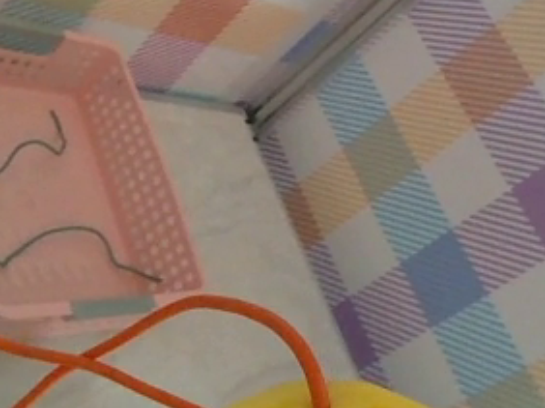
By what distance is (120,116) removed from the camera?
77.5cm

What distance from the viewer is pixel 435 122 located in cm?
92.0

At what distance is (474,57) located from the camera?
2.898 ft

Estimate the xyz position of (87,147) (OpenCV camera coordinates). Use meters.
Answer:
(-0.190, -0.059, 0.796)

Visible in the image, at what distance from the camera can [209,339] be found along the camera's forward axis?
77.7 cm

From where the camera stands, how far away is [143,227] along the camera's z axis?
0.74 metres

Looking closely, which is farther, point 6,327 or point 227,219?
point 227,219

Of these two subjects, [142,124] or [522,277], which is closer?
[142,124]

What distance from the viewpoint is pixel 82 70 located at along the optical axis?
0.80 m

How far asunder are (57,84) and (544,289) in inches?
22.31

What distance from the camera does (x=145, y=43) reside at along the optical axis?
873mm

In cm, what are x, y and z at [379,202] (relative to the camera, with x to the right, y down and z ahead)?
(13.8, -0.3, 97.2)

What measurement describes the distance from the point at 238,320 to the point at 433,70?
38.4 cm

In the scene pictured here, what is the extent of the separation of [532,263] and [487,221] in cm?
7.1

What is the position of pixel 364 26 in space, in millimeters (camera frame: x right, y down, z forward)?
(119, -230, 963)

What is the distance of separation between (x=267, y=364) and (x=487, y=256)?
11.02 inches

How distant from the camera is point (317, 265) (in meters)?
1.03

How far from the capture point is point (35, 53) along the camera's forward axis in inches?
29.30

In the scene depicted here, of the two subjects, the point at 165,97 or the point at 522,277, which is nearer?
the point at 522,277

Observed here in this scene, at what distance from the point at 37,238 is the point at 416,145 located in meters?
0.47

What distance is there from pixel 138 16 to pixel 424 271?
1.478ft

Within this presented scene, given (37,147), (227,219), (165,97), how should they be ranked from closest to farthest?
(37,147)
(227,219)
(165,97)

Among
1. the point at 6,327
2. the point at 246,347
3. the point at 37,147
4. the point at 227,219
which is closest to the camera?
the point at 6,327
